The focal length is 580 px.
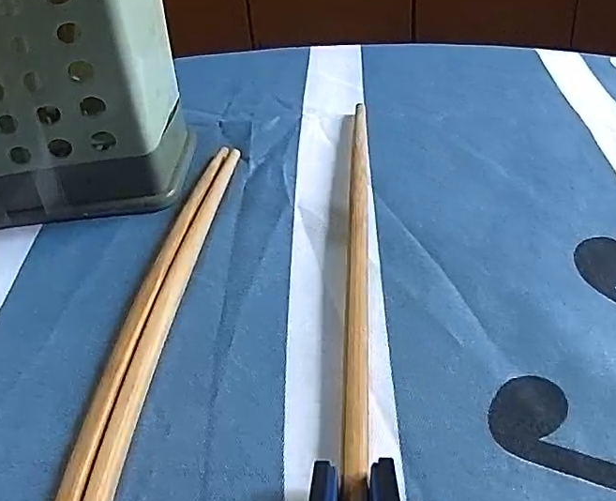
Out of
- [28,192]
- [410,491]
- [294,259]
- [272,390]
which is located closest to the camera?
[410,491]

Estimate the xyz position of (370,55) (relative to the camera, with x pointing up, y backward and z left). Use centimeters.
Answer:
(10.7, -30.5, -3.3)

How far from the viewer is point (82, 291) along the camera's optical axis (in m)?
0.184

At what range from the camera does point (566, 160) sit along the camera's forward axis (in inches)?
8.71

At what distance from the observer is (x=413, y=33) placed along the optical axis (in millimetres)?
1307

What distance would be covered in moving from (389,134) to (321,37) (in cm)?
116.1

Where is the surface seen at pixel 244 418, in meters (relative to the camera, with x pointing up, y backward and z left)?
(-0.042, -0.141, 0.016)

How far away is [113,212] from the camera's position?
0.212 metres

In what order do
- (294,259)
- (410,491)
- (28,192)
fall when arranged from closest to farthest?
(410,491), (294,259), (28,192)

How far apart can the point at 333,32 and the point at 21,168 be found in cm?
121.2

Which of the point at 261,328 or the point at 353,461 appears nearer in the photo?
the point at 353,461

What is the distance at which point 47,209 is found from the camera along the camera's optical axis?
0.214 meters

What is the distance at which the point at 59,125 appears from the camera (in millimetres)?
190

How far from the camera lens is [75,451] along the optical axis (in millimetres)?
131

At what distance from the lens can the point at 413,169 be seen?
8.65 inches

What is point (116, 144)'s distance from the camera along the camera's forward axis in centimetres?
19.7

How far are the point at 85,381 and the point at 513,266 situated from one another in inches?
5.30

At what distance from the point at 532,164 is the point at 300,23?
1.180 metres

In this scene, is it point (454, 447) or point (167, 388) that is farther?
point (167, 388)

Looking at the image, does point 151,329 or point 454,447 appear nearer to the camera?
point 454,447

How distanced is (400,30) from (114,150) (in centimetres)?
123.7

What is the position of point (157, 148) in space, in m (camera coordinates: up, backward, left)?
(0.038, -0.205, 0.055)

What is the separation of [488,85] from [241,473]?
8.87 inches
